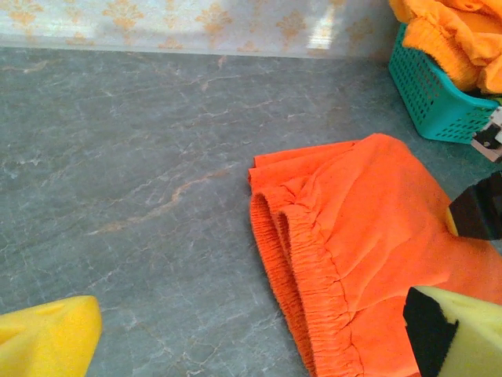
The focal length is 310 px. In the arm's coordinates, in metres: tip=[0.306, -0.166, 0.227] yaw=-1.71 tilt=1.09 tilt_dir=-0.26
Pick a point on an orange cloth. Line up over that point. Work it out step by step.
Orange cloth: at (347, 215)
Where the gripper would land: (198, 371)
Gap right in the image ≈ 0.141 m
Gap up in the image ≈ 0.142 m
Image right, in the arm's axes = (cos(yaw), sin(yaw)) = (cos(-1.71), sin(-1.71)) = (-0.139, -0.990)
Image up, in the arm's axes = (-sin(yaw), cos(yaw)) = (0.990, -0.139)
Move = gap right × image right + gap up × image up = 0.141 × (-0.139, -0.990) + 0.142 × (0.990, -0.139) = (0.121, -0.159) m
Target = tip + move = (0.306, -0.166) + (0.121, -0.159) = (0.427, -0.325) m
Length of the move = √(0.121² + (-0.159)²) = 0.200 m
Lined up to begin with (within 0.02 m)? 0.200 ≥ 0.02, so no
